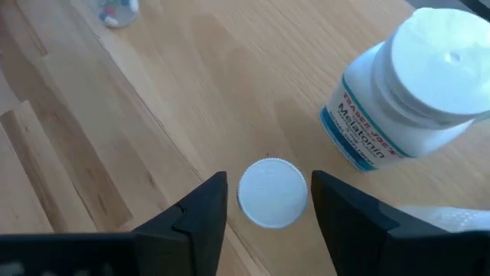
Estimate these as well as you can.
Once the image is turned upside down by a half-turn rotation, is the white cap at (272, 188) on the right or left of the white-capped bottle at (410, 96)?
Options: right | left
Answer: right
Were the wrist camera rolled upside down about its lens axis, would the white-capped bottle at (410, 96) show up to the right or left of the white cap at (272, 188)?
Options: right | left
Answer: left
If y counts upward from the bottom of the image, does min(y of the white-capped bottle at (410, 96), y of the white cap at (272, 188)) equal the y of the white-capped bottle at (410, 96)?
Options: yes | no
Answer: no
